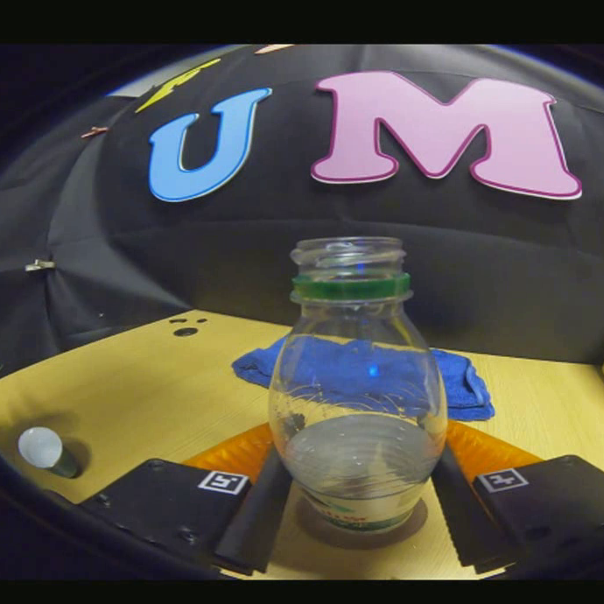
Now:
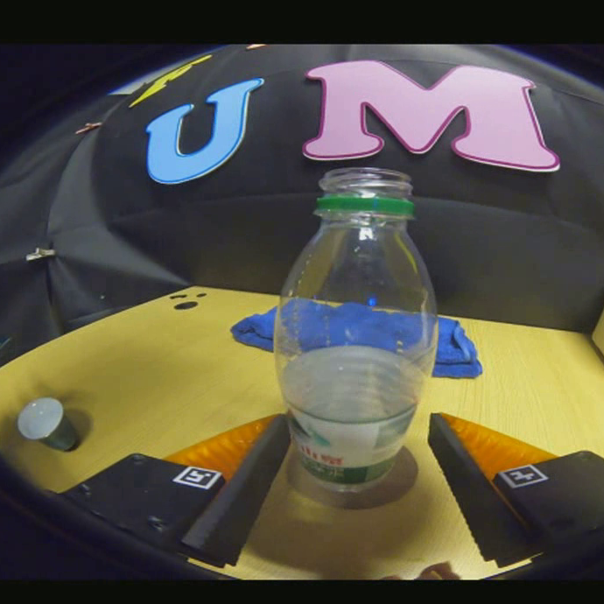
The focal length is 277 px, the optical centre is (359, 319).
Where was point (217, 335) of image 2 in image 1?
[218, 367]
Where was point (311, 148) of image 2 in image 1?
[320, 169]
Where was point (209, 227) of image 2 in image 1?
[212, 249]
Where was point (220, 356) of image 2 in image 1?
[222, 391]
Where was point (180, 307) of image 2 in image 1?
[180, 333]
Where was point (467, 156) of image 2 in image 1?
[487, 182]
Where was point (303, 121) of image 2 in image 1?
[313, 137]
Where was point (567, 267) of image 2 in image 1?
[583, 300]
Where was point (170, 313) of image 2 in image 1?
[170, 339]
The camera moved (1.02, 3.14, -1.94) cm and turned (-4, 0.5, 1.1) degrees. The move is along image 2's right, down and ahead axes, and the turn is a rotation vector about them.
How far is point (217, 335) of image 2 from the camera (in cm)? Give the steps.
Match in image 1: (218, 367)
Lens distortion: too large to triangulate
Depth by eye ≈ 40.4 cm
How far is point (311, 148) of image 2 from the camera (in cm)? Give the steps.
Match in image 1: (320, 169)
Lens distortion: too large to triangulate
Depth by eye ≈ 36.4 cm
